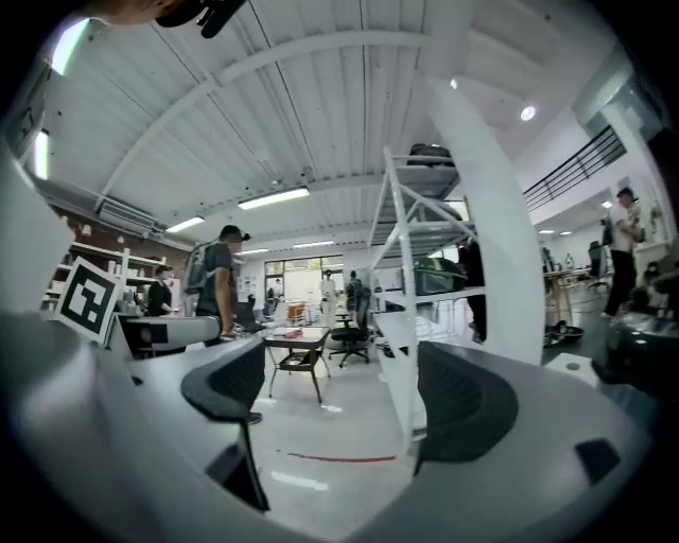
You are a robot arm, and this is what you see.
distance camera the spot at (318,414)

roughly 44.2in

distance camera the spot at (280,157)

roughly 75.0in

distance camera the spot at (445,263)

roughly 34.3in

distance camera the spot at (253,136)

roughly 58.3in

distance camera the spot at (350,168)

roughly 88.5in

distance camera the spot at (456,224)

roughly 31.4in

